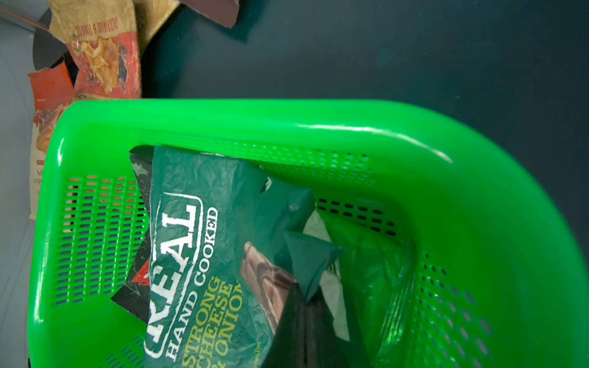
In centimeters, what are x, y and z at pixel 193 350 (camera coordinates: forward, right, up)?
(16.8, -8.8, -13.0)

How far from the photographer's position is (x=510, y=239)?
68mm

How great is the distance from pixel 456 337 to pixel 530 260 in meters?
0.056

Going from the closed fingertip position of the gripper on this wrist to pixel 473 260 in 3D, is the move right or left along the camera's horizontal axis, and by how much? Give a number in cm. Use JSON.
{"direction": "right", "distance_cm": 7.0}

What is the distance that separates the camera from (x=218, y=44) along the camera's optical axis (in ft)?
0.820

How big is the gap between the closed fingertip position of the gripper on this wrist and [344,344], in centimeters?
3.9

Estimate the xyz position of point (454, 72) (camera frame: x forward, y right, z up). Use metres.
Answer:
(0.151, 0.112, 0.073)

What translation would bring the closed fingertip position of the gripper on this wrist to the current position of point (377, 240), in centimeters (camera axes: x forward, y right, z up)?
(5.4, 5.5, 0.9)

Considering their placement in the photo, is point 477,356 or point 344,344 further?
point 344,344

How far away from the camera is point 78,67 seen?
36.5 cm

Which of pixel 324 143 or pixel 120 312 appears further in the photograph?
pixel 120 312

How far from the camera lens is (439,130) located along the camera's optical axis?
0.071 metres

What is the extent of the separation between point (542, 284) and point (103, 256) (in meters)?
0.356

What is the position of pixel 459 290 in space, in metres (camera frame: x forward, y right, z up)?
(0.095, 0.073, -0.048)

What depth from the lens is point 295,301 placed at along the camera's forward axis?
7.9cm

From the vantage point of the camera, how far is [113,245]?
0.810ft

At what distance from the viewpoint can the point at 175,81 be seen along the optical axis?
284 mm

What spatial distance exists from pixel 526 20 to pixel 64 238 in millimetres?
436

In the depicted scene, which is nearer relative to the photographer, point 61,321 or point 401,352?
point 401,352

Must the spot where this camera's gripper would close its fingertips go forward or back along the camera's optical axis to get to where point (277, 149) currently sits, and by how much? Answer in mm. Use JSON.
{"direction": "forward", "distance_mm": 26}

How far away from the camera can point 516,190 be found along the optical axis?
64 mm

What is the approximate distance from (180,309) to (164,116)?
148 mm

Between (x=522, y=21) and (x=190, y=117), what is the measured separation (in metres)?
0.223

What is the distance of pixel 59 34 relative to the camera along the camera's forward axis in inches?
13.73

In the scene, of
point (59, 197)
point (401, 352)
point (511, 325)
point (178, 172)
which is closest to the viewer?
point (511, 325)

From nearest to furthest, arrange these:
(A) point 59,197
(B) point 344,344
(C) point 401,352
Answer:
(B) point 344,344, (C) point 401,352, (A) point 59,197

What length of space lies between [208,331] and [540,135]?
0.272 metres
